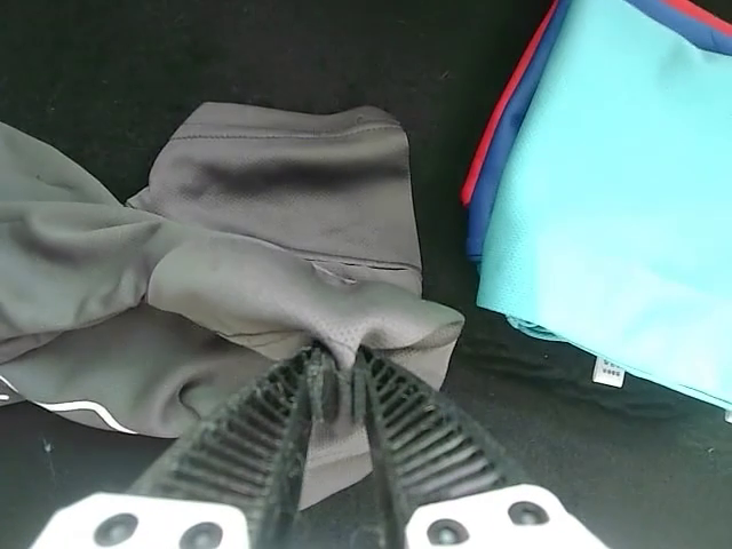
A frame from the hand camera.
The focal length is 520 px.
Give the 3D distance separating the spot at pixel (625, 451) and the spot at pixel (95, 447). Tell me briefly.
About 10.2 in, straight-line.
At what distance from the camera does the spot at pixel (95, 447) appear? Tell me briefly.
About 9.6 in.
what depth is the spot at pixel (387, 442) at
Tell me briefly.
Somewhere near 3.7 in.
Is it the case that the spot at pixel (176, 92) lies farther from the camera than the spot at pixel (167, 355)?
yes
depth of the spot at pixel (435, 130)
Answer in a sentence.
The camera is 9.9 in from the spot at pixel (435, 130).
